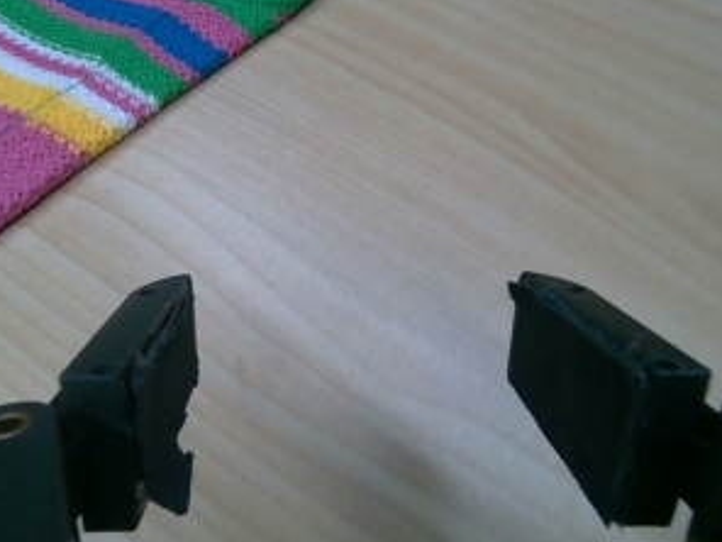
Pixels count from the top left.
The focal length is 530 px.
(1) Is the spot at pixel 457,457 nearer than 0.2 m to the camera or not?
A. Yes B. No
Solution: A. Yes
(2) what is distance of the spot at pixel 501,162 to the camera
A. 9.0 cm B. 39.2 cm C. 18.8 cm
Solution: C. 18.8 cm
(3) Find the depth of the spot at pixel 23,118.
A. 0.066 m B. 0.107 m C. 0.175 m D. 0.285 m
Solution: C. 0.175 m
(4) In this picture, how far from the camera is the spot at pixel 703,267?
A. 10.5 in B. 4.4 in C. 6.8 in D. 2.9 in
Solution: C. 6.8 in
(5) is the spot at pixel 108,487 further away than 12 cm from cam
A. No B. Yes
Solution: A. No
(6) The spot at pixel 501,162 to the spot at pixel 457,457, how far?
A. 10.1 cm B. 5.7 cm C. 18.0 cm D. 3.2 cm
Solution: A. 10.1 cm
